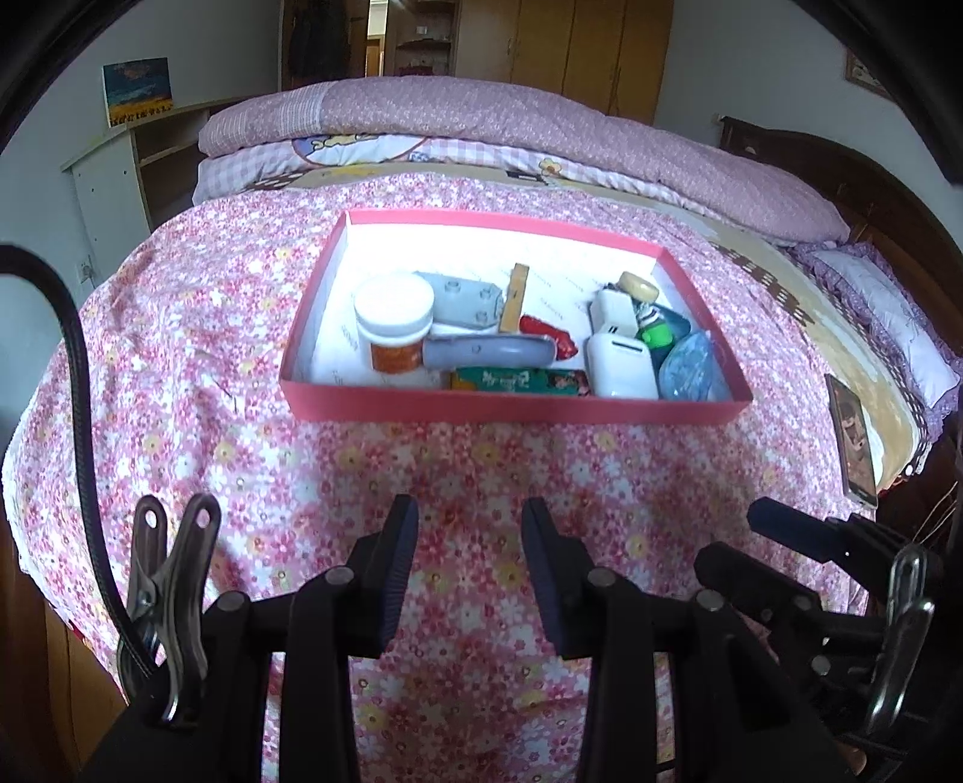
From the camera's view, would pushing the white-lidded jar on its left side make it slide toward the white charger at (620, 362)?
yes
When the wrist drifts right in the image from above the white charger, is it going away from or toward the white-lidded jar?
away from
